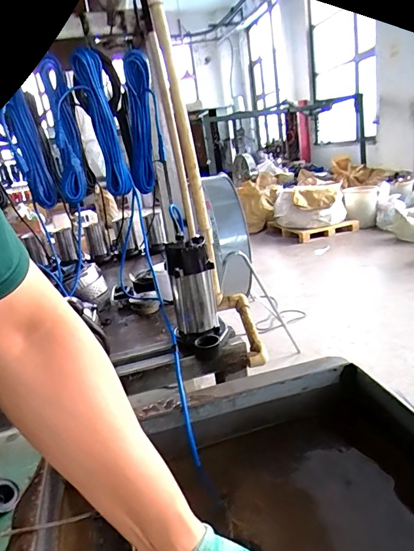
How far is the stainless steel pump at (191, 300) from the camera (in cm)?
81.5
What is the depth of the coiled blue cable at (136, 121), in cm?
102.3
